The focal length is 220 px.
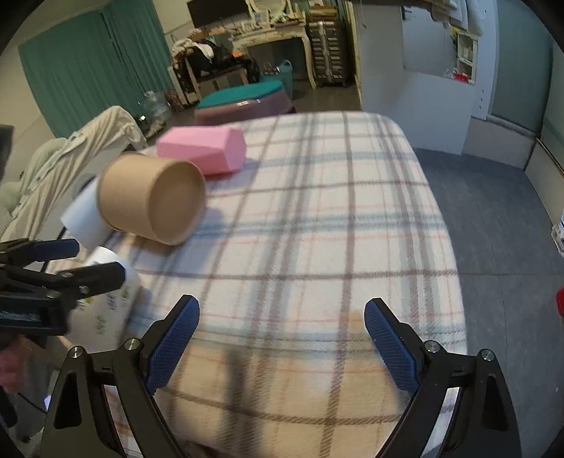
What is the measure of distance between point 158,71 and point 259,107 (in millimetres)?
3161

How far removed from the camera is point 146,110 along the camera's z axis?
2.178 meters

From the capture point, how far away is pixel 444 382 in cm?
4.5

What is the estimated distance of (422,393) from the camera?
0.044 m

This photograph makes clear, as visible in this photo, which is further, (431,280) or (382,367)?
(431,280)

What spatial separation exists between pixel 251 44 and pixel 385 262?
240.3 cm

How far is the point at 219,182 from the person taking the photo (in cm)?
24.1

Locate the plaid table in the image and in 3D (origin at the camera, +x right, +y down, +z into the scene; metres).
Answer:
(319,218), at (0.030, -0.009, 0.180)

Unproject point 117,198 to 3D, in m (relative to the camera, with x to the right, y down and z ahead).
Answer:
(-0.142, -0.028, 0.154)

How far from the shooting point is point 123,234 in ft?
0.755

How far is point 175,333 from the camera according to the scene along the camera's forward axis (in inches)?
3.22

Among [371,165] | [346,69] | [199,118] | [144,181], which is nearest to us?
[144,181]

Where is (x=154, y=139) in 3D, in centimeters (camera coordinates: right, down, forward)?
(-133.6, -94.9, 195.0)

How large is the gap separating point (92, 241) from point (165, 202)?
0.147 m

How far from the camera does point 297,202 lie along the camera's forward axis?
19.6 cm

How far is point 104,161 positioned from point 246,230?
1.658 m

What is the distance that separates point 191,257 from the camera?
18.2cm

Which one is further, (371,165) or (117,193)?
(371,165)
